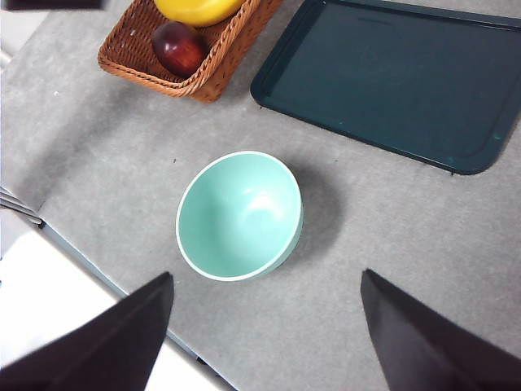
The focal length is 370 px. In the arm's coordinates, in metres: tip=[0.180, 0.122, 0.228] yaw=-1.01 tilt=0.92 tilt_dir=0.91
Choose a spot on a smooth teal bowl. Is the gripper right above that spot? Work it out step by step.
Smooth teal bowl: pixel (240, 215)
Where the gripper would land: (370, 343)
Gap right in the image ≈ -0.115 m
Gap up in the image ≈ 0.124 m
Image right, in the arm's axes = (cos(yaw), sin(yaw)) = (cos(-1.01), sin(-1.01)) = (0.532, -0.847)
Image up, in the arm's axes = (-sin(yaw), cos(yaw)) = (0.847, 0.532)
Move = gap right * image right + gap up * image up = -0.115 * (0.532, -0.847) + 0.124 * (0.847, 0.532) = (0.044, 0.163) m
Goal = tip + move = (0.180, 0.122) + (0.044, 0.163) = (0.224, 0.285) m
Distance to move = sqrt(0.044^2 + 0.163^2) = 0.169 m
Lined up (within 0.02 m)? 0.169 >= 0.02, so no
